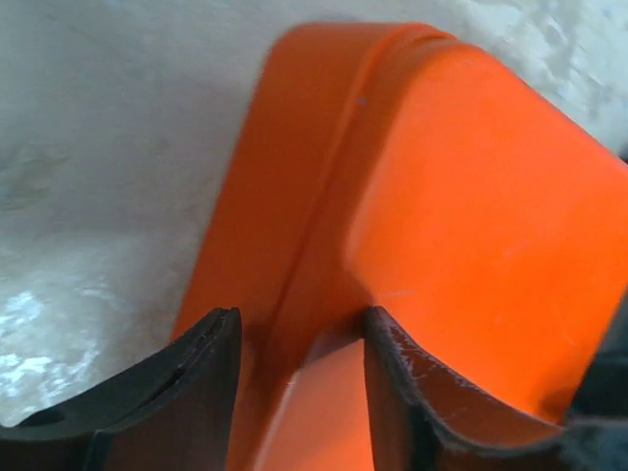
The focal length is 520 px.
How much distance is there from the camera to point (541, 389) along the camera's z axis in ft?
0.70

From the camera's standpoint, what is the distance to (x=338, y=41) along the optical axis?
0.14m

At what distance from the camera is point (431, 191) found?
13.9 centimetres

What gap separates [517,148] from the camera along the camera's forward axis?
0.502ft

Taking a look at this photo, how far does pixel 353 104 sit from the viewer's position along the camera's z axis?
13.0cm

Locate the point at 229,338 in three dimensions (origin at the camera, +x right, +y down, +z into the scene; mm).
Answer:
(-20, 24, 123)

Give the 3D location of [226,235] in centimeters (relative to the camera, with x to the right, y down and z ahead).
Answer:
(-2.8, 0.0, 16.8)

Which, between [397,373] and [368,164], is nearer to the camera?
[397,373]

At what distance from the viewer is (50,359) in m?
0.17

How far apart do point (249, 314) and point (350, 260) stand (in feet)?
0.12

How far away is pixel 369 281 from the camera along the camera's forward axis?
0.453ft

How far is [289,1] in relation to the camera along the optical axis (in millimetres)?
176

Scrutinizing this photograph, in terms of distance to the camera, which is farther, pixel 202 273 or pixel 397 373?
pixel 202 273

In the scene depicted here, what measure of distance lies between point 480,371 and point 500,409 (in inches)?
4.36

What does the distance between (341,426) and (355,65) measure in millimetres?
100

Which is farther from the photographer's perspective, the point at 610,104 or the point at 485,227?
the point at 610,104

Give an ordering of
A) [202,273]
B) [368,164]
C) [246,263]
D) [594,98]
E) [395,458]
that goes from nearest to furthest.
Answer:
[395,458], [368,164], [246,263], [202,273], [594,98]

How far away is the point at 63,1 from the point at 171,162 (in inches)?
2.11

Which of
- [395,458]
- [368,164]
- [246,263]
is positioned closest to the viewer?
[395,458]

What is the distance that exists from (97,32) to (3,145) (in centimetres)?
4.0

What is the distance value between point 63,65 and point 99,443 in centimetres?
12.2

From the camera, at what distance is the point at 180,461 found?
0.08m

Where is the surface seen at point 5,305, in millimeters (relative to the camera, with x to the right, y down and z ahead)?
(-91, 21, 154)
